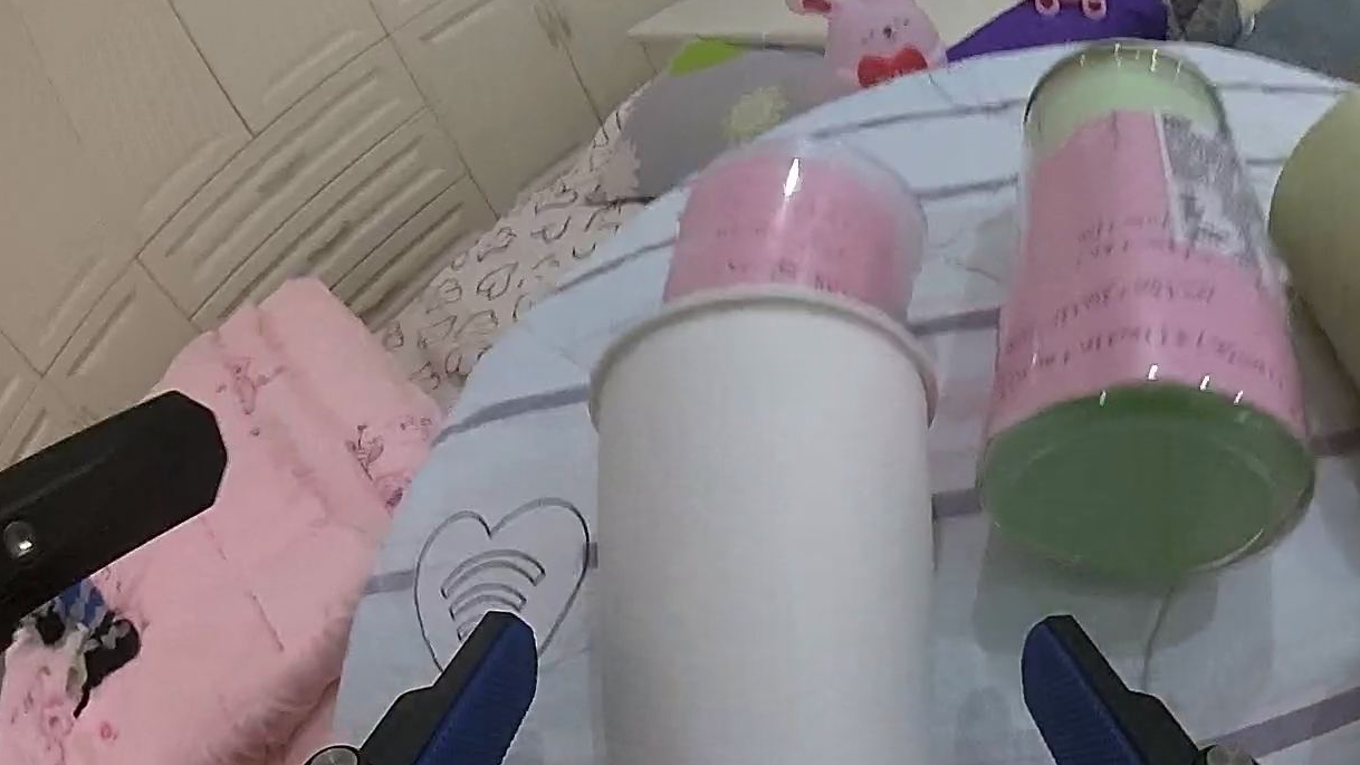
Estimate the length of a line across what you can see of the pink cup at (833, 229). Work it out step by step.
Actual size ≈ 6.1 cm
Opposite edges: (682, 218), (924, 236)
Apparent size = √((924 - 682)² + (236 - 218)²) = 243 px
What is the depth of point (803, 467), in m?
0.105
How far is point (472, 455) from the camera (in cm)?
21.1
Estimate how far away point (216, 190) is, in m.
1.091
